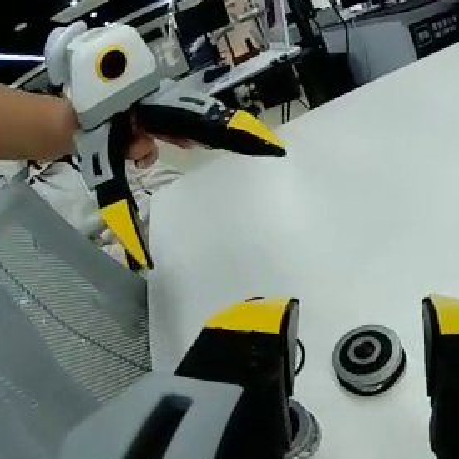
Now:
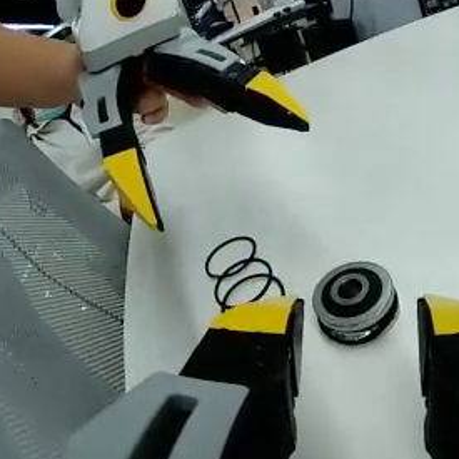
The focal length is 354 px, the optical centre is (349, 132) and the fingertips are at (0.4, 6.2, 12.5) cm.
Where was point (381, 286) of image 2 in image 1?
[391, 346]
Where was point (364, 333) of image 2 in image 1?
[378, 386]
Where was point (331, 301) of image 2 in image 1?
[348, 360]
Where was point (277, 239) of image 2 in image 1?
[282, 280]
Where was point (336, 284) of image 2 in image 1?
[352, 346]
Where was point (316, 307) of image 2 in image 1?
[334, 364]
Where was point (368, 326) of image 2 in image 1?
[380, 380]
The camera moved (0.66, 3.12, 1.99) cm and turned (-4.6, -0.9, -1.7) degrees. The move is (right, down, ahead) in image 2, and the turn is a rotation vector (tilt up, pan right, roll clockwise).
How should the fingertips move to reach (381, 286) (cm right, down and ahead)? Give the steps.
Same point in image 1: (391, 346)
Lens distortion: too large to triangulate
Depth ≈ 16.3 cm
Right of the camera ≈ 1.6 cm
Down from the camera ≈ 7.6 cm
From the fingertips = (right, down, depth) - fingertips = (1.6, 7.6, 16.3) - (0.4, 6.2, 12.5) = (1.2, 1.4, 3.8) cm
Between the fingers? no
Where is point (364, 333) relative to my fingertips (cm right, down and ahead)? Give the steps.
Same point in image 1: (378, 386)
Lens distortion: too large to triangulate
Depth ≈ 15.1 cm
Right of the camera ≈ 0.7 cm
Down from the camera ≈ 9.7 cm
From the fingertips = (right, down, depth) - fingertips = (0.7, 9.7, 15.1) - (0.4, 6.2, 12.5) = (0.3, 3.5, 2.6) cm
Between the fingers? no
